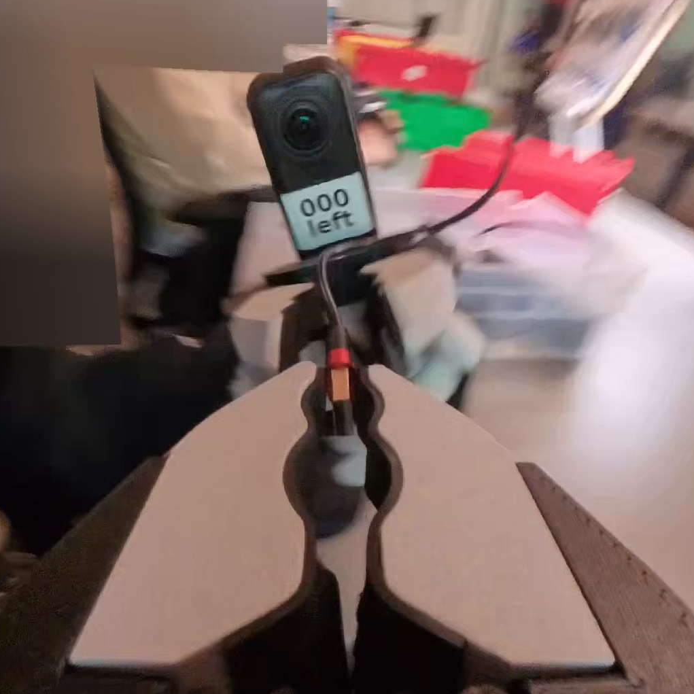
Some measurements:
> Camera distance of pixel x=443, y=632?
approx. 2.5 inches
> Estimate depth: pixel x=127, y=666.
approx. 2.3 inches
> Pixel x=72, y=392 vs pixel x=175, y=323: is the first one farther from the camera?
nope
> What's the camera's distance to pixel x=200, y=610?
approx. 2.6 inches
> depth check: pixel x=452, y=572 beyond pixel x=501, y=120?
nope
> So how far is pixel x=200, y=610 from pixel x=452, y=572?
approx. 1.3 inches
> Roughly how far is pixel x=72, y=392 from pixel x=501, y=120 in the actual scene?
approx. 150.6 inches
